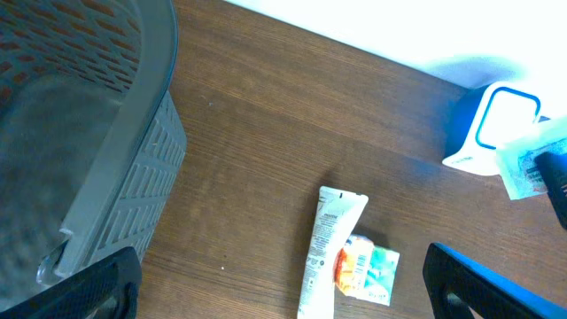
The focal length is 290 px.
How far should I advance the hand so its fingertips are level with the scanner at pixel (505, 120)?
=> 32 centimeters.
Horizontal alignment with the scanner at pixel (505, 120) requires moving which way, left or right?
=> Right.
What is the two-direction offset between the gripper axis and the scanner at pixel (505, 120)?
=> Right 31 centimeters, then down 5 centimeters.
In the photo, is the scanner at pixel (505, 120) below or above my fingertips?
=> Above.
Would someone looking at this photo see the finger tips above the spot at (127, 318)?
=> Yes.
